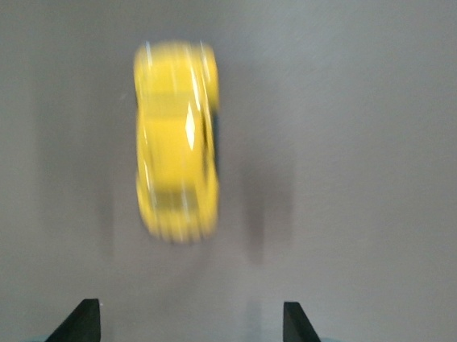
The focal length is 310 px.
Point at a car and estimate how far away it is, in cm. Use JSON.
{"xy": [177, 142], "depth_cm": 14.7}
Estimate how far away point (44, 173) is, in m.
0.196
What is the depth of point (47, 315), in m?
0.199
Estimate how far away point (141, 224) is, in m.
0.194
